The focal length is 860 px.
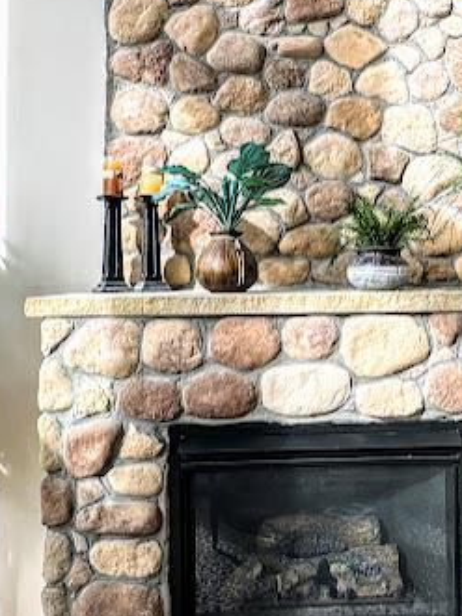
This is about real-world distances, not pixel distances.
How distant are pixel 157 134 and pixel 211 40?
1.19ft

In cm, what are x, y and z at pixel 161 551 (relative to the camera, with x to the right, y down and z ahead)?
(-18, 65, 237)

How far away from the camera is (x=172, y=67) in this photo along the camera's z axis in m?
2.84

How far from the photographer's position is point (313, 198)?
111 inches

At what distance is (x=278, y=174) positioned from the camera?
2.60 m

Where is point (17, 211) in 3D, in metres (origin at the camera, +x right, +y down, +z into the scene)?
(-0.70, -0.33, 2.93)

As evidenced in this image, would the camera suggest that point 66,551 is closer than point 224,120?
Yes

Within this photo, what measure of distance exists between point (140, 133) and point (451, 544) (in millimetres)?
1611

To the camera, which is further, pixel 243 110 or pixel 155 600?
pixel 243 110

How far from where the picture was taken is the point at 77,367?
2.37 m

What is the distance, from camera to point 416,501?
96.2 inches

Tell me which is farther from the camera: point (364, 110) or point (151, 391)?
point (364, 110)

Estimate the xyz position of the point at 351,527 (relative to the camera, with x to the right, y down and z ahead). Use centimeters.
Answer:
(35, 63, 248)

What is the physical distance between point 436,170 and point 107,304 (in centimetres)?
120

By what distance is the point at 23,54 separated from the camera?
2.91 m

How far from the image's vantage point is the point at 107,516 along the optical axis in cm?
237

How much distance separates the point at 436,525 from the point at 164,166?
4.62 ft

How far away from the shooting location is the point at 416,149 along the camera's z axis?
2.79m

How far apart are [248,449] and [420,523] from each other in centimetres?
55

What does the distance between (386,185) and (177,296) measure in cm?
89

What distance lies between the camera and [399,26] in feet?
9.13
